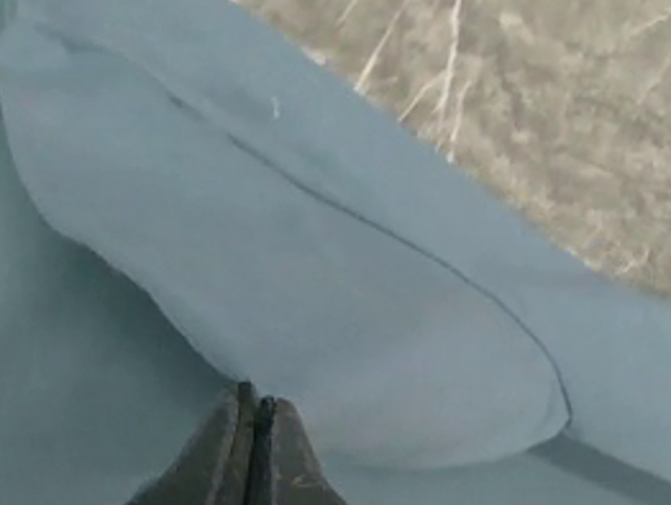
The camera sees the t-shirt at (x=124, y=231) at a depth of 32 cm.
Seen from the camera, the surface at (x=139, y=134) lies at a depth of 33 cm.
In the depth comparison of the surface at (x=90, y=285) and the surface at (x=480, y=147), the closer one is the surface at (x=90, y=285).
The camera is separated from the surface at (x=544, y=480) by 41 cm.
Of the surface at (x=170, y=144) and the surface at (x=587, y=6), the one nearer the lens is the surface at (x=170, y=144).
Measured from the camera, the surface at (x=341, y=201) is 36 cm away.
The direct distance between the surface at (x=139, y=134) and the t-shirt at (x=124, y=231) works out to 3 cm.
